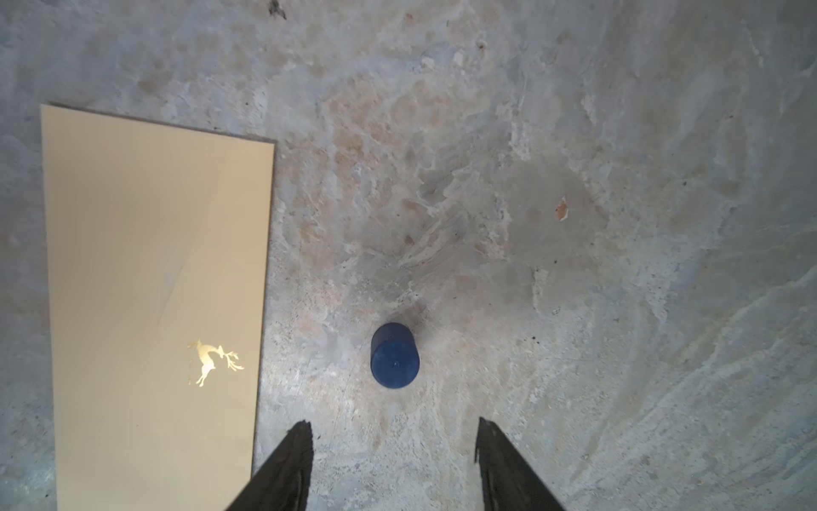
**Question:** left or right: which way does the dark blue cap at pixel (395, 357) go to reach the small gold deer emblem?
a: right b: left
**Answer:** b

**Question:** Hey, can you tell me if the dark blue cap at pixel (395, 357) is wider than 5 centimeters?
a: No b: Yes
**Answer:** a

